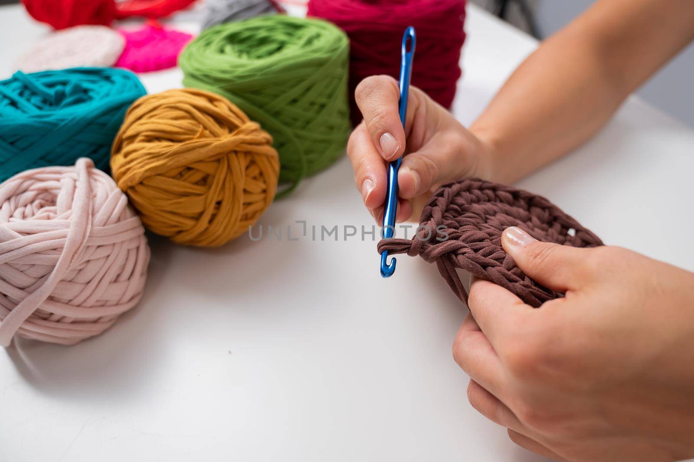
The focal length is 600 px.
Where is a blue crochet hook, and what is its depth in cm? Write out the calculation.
Position in the image: (395, 163)
Endpoints: (383, 275), (410, 25)
Apparent span = √((410 − 383)² + (275 − 25)²) = 251 px
True span ≈ 14.7 cm
Distance = focal length × true span / apparent span = 600 × 14.7 / 251 = 35.1 cm
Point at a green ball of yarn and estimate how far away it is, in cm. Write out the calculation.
Position in the image: (279, 83)
Endpoints: (216, 26), (346, 142)
Apparent span = √((346 − 216)² + (142 − 26)²) = 174 px
True span ≈ 12.5 cm
Distance = focal length × true span / apparent span = 600 × 12.5 / 174 = 43.1 cm
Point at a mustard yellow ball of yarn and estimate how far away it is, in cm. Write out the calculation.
Position in the image: (194, 166)
Endpoints: (125, 121), (262, 211)
Apparent span = √((262 − 125)² + (211 − 121)²) = 164 px
True span ≈ 10.2 cm
Distance = focal length × true span / apparent span = 600 × 10.2 / 164 = 37.3 cm
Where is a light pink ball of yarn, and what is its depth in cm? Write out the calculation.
Position in the image: (74, 49)
Endpoints: (17, 60), (124, 39)
Apparent span = √((124 − 17)² + (60 − 39)²) = 109 px
True span ≈ 10.2 cm
Distance = focal length × true span / apparent span = 600 × 10.2 / 109 = 56.1 cm
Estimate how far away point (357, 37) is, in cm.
46.6
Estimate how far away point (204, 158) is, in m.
0.364
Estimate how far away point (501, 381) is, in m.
0.277
